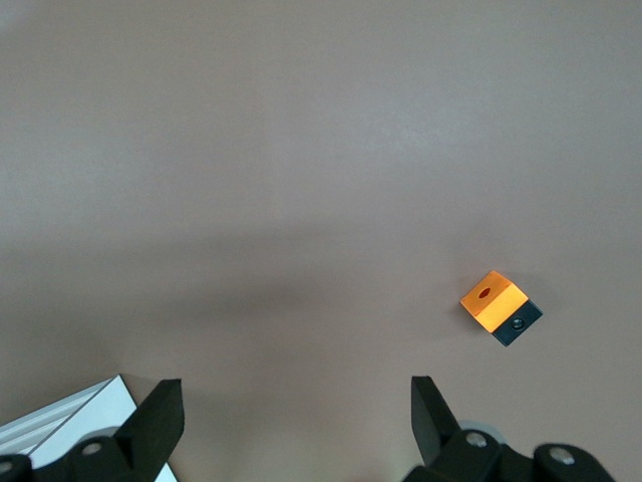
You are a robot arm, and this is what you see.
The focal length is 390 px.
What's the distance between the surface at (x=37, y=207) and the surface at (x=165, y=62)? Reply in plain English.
A straight line from the surface at (x=37, y=207) to the surface at (x=165, y=62) would be 31 cm long.
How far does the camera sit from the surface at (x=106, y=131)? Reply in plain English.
In this image, the depth of the surface at (x=106, y=131) is roughly 59 cm.
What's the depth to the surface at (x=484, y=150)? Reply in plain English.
The distance from the camera to the surface at (x=484, y=150) is 57 cm.
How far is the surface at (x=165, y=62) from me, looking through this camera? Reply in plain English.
From where the picture was taken, the surface at (x=165, y=62) is about 57 cm away.
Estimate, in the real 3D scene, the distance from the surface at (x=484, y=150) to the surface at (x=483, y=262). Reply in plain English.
In the real scene, the surface at (x=484, y=150) and the surface at (x=483, y=262) are separated by 17 cm, point to point.
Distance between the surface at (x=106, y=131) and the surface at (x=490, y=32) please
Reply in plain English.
The actual distance between the surface at (x=106, y=131) and the surface at (x=490, y=32) is close to 58 cm.
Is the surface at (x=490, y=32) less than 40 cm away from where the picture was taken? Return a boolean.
false
